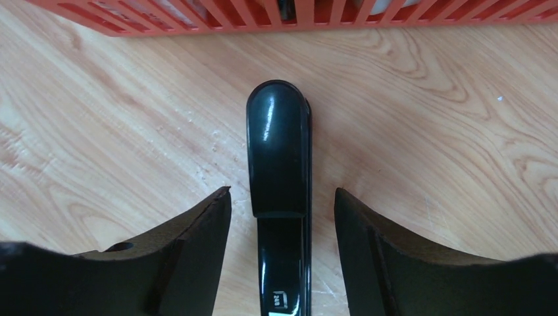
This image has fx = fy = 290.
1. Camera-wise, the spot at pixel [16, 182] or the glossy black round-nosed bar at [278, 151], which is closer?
The glossy black round-nosed bar at [278, 151], it seems.
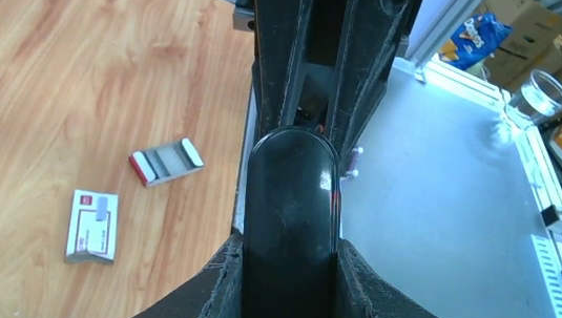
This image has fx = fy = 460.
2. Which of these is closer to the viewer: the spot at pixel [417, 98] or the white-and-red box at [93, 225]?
The white-and-red box at [93, 225] is closest.
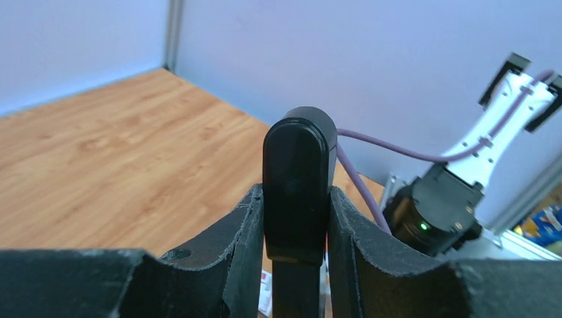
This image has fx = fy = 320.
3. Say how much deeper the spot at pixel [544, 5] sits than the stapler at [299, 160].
It's 43.4cm farther away.
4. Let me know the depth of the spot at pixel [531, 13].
Roughly 56.5cm.
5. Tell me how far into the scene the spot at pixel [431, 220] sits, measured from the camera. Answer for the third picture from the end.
Approximately 18.0cm.
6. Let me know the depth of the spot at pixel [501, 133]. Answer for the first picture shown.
About 17.7cm from the camera.
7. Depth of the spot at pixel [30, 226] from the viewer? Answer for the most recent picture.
Somewhere near 47.4cm.
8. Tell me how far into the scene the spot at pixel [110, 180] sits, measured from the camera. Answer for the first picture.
It's roughly 19.3cm from the lens.
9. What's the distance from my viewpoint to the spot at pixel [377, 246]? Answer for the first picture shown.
The camera is 8.2cm from the spot at pixel [377, 246].
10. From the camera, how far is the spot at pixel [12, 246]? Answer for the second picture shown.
That's 37.8cm.
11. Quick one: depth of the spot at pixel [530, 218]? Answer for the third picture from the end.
Estimated at 17.7cm.
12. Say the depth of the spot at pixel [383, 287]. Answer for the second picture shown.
The camera is 9.9cm from the spot at pixel [383, 287].
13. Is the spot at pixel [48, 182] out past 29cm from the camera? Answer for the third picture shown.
Yes.
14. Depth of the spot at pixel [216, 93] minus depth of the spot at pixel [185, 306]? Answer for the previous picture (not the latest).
The spot at pixel [216, 93] is farther by 50.1cm.
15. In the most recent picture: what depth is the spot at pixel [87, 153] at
It's roughly 60.9cm from the lens.
